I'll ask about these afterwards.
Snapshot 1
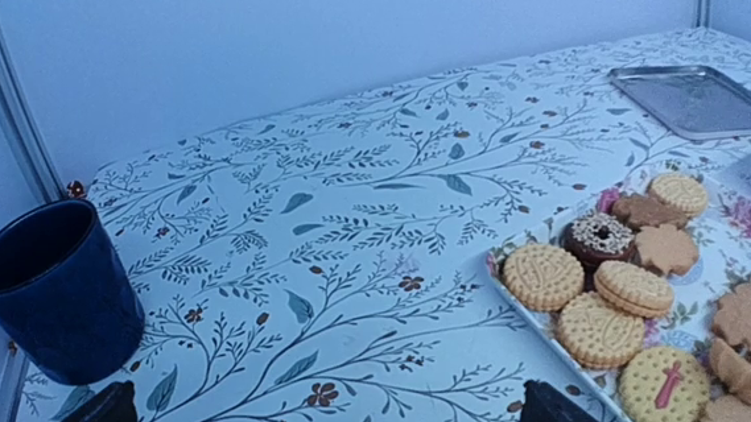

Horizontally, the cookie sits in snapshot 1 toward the right.
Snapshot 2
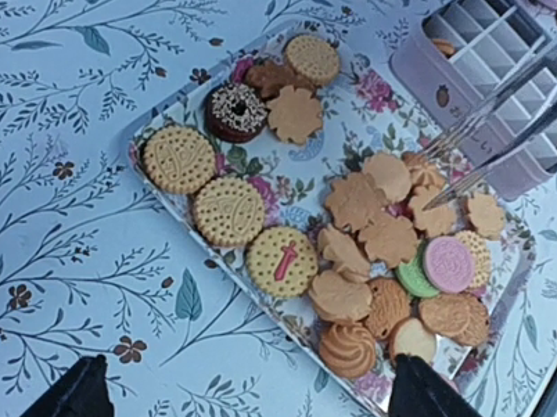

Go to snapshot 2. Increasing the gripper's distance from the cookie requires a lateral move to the right.
